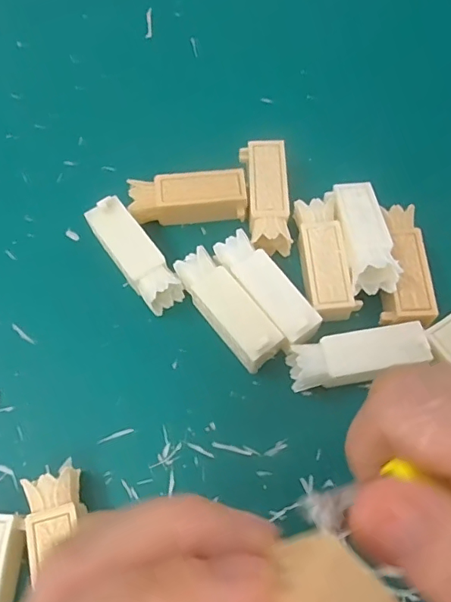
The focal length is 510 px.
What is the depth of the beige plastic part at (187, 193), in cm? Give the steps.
Edge pixels: (128, 205), (247, 195)
Real size: about 6.4 cm
Size in the image = sqrt((247 - 128)^2 + (205 - 195)^2) = 119 px
Depth = focal length * real size / size in the image = 510 * 6.4 / 119 = 27.4 cm
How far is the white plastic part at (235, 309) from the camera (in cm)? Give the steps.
Edge pixels: (187, 256), (270, 358)
Real size: about 6.4 cm
Size in the image = sqrt((270 - 187)^2 + (358 - 256)^2) = 132 px
Depth = focal length * real size / size in the image = 510 * 6.4 / 132 = 24.7 cm
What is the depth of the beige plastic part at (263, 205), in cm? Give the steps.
Edge pixels: (261, 140), (271, 254)
Real size: about 6.1 cm
Size in the image = sqrt((271 - 261)^2 + (254 - 140)^2) = 114 px
Depth = focal length * real size / size in the image = 510 * 6.1 / 114 = 27.3 cm
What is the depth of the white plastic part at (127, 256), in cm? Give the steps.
Edge pixels: (98, 201), (171, 306)
Real size: about 6.5 cm
Size in the image = sqrt((171 - 98)^2 + (306 - 201)^2) = 128 px
Depth = focal length * real size / size in the image = 510 * 6.5 / 128 = 25.9 cm
